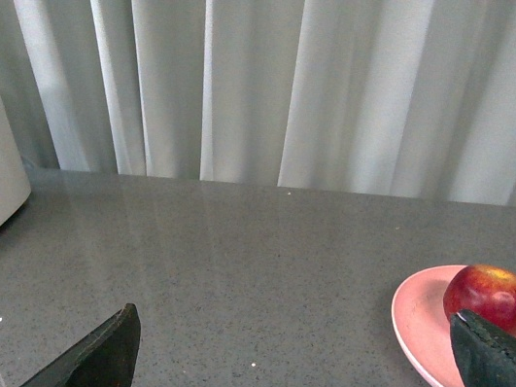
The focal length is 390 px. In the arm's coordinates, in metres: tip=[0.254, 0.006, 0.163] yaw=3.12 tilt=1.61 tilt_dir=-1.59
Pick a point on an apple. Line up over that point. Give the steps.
Apple: at (484, 289)
Going straight down, the gripper lands: below the image
Offset right in the image ≈ 0.225 m
Offset up in the image ≈ 0.238 m
Image right, in the arm's axes = (cos(yaw), sin(yaw)) = (cos(3.12), sin(3.12)) = (-1.000, 0.022)
Image up, in the arm's axes = (-sin(yaw), cos(yaw)) = (-0.022, -1.000)
Move = offset right * image right + offset up * image up = 0.225 * (-1.000, 0.022) + 0.238 * (-0.022, -1.000) = (-0.230, -0.233) m
Target = tip + move = (0.254, 0.006) + (-0.230, -0.233) = (0.024, -0.227) m
Length of the move = sqrt((-0.230)^2 + (-0.233)^2) = 0.327 m
Lined up to begin with (within 0.02 m)? 0.327 >= 0.02, so no
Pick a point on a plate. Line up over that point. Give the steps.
Plate: at (419, 321)
Going straight down, the gripper lands: below the image
Offset right in the image ≈ 0.181 m
Offset up in the image ≈ 0.260 m
Image right, in the arm's axes = (cos(yaw), sin(yaw)) = (cos(3.12), sin(3.12)) = (-1.000, 0.022)
Image up, in the arm's axes = (-sin(yaw), cos(yaw)) = (-0.022, -1.000)
Move = offset right * image right + offset up * image up = 0.181 * (-1.000, 0.022) + 0.260 * (-0.022, -1.000) = (-0.187, -0.256) m
Target = tip + move = (0.254, 0.006) + (-0.187, -0.256) = (0.067, -0.250) m
Length of the move = sqrt((-0.187)^2 + (-0.256)^2) = 0.317 m
Lined up to begin with (within 0.02 m)? 0.317 >= 0.02, so no
